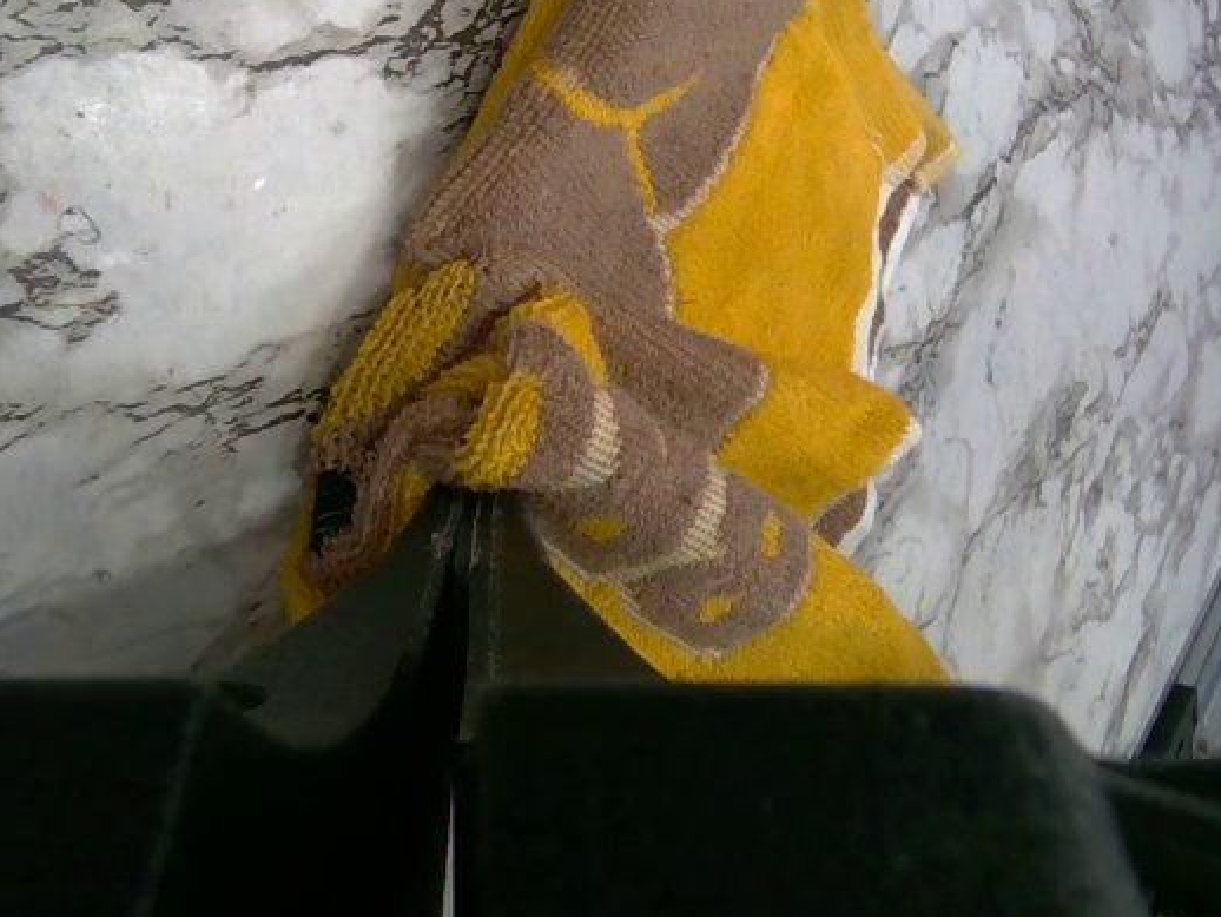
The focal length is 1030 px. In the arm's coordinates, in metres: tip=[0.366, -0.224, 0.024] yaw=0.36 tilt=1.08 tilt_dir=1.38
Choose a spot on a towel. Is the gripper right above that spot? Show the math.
Towel: at (677, 486)
Where the gripper would land: (466, 502)
Error right in the picture ≈ 0.022 m
Error up in the picture ≈ 0.002 m
Picture right, in the arm's axes = (cos(yaw), sin(yaw)) = (cos(0.36), sin(0.36)) = (0.936, 0.352)
Picture up, in the arm's axes = (-sin(yaw), cos(yaw)) = (-0.352, 0.936)
Move = error right · picture right + error up · picture up = 0.022 · (0.936, 0.352) + 0.002 · (-0.352, 0.936) = (0.020, 0.010) m
New position = tip + move = (0.366, -0.224) + (0.020, 0.010) = (0.386, -0.214) m
Length of the move = √(0.020² + 0.010²) = 0.022 m
Lined up (within 0.02 m)? 0.022 ≥ 0.02, so no
